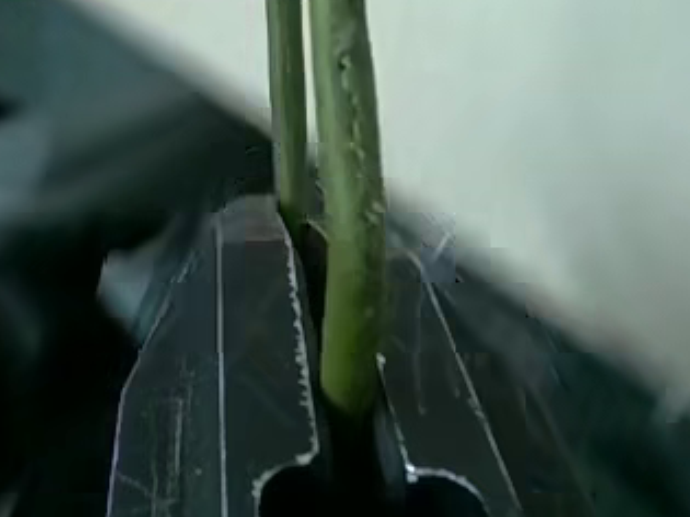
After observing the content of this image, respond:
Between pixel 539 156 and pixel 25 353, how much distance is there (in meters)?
0.244

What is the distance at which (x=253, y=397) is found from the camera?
6.1 cm

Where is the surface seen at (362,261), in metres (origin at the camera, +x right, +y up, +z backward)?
(0.001, 0.000, -0.063)

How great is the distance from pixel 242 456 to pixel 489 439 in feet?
0.055

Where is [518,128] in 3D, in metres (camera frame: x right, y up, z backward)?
(0.030, 0.023, -0.156)

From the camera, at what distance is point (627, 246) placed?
0.480 feet

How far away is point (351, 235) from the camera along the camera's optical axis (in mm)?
62

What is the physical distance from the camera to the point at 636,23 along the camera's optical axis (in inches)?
5.73

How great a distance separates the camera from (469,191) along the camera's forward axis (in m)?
0.162

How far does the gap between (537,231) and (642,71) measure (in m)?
0.031

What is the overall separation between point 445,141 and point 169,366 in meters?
0.109

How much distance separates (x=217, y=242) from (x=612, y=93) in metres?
0.093

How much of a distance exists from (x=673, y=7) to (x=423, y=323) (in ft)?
0.322

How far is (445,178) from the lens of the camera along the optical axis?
164mm

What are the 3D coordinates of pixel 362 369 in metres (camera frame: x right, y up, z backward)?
(0.001, -0.008, -0.064)

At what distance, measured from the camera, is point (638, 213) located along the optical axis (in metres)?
0.145

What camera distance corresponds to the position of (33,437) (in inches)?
12.52

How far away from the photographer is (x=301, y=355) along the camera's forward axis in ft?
0.211
